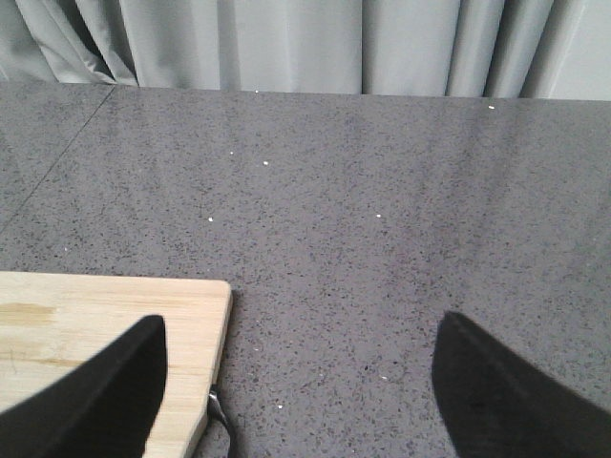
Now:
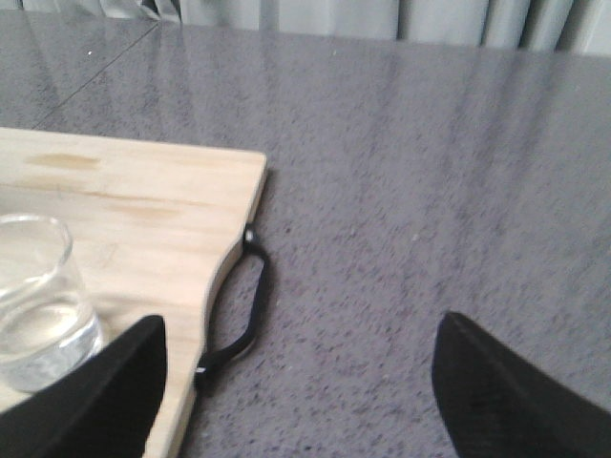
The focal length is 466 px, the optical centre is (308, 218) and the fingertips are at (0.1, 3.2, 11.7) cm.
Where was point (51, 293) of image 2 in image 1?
out of view
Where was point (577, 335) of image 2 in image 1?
out of view
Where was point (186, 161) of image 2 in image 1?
[147, 301]
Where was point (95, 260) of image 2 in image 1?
out of view
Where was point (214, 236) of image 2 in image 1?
[176, 413]
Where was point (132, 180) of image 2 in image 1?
[90, 337]
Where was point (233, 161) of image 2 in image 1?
[195, 296]
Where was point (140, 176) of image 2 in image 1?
[99, 330]
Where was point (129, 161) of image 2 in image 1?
[86, 308]
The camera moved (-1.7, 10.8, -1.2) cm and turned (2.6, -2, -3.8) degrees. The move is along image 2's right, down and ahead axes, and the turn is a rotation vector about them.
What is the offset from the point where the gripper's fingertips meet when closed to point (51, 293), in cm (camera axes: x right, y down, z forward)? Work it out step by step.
In image 1: out of view, so can't triangulate
Estimated depth ≈ 17.6 cm
Right of the camera = (x − centre x) × depth ÷ focal length = (51 − 308) × 17.6 ÷ 466 = -9.7 cm
Down from the camera = (y − centre y) × depth ÷ focal length = (293 − 218) × 17.6 ÷ 466 = 2.8 cm
From the fingertips = (right, down, depth) − fingertips = (-9.7, 2.8, 17.6) − (0.1, 3.2, 11.7) = (-9.8, -0.4, 5.9) cm
Would the fingertips close on that exact spot? no
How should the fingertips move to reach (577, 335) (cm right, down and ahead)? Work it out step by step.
In image 1: out of view, so can't triangulate
Estimated depth ≈ 25.6 cm
Right of the camera ≈ 14.6 cm
Down from the camera ≈ 6.3 cm
From the fingertips = (right, down, depth) − fingertips = (14.6, 6.3, 25.6) − (0.1, 3.2, 11.7) = (14.5, 3.1, 13.9) cm
Would the fingertips close on that exact spot? no
